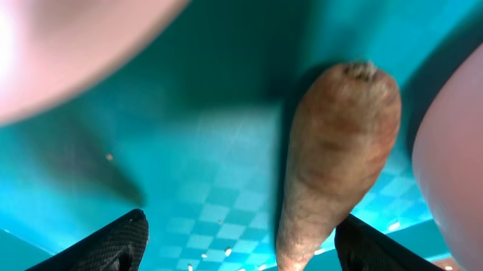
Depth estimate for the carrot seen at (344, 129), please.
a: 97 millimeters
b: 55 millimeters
b

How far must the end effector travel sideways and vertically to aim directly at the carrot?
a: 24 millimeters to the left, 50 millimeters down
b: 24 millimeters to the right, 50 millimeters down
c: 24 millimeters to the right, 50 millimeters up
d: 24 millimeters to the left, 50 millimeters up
c

